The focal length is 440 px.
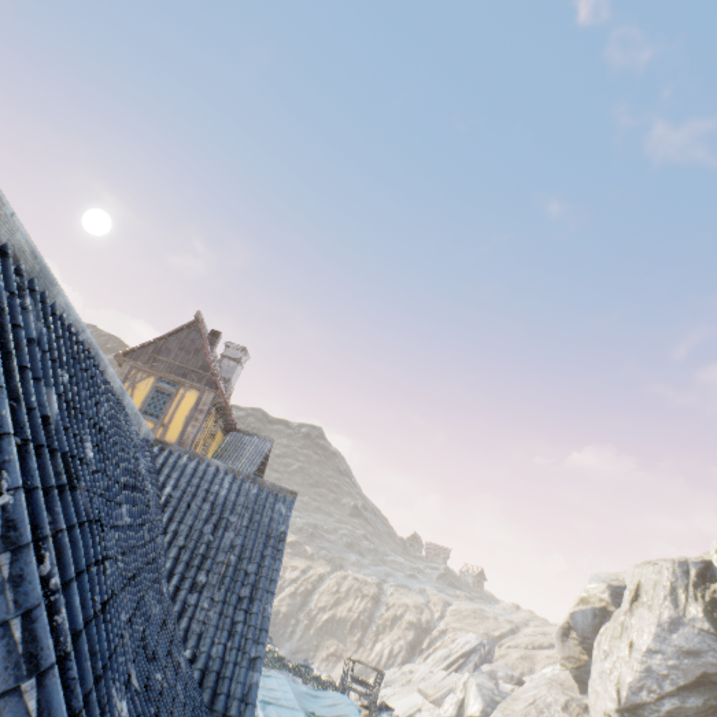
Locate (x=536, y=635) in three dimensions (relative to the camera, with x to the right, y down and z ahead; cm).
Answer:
(2602, 4061, 6780)

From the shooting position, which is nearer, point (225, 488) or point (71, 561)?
point (71, 561)

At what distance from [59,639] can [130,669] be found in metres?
1.49

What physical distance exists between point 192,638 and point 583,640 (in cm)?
4242

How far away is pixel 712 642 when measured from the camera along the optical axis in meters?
28.0

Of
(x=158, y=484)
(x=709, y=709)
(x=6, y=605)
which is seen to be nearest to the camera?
(x=6, y=605)

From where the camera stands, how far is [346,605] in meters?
65.2

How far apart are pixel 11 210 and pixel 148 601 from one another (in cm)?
390

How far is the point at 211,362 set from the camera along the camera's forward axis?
18953 millimetres

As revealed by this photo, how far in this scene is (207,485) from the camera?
8.30 metres

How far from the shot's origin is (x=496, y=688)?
137ft

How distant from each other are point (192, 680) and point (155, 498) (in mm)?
2516

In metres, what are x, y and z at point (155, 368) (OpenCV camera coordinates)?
(-8.80, 0.39, 18.65)

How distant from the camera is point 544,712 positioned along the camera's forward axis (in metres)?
36.3

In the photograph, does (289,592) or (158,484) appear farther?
(289,592)

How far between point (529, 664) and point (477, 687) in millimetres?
19455

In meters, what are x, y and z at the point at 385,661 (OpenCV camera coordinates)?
(3.15, 36.63, 55.32)

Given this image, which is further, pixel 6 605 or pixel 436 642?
pixel 436 642

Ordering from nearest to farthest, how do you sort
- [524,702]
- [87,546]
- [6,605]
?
1. [6,605]
2. [87,546]
3. [524,702]

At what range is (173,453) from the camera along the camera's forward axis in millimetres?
8609

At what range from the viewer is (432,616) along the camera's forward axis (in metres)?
70.8

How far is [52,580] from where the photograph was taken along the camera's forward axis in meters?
1.66

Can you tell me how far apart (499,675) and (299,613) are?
1100 inches
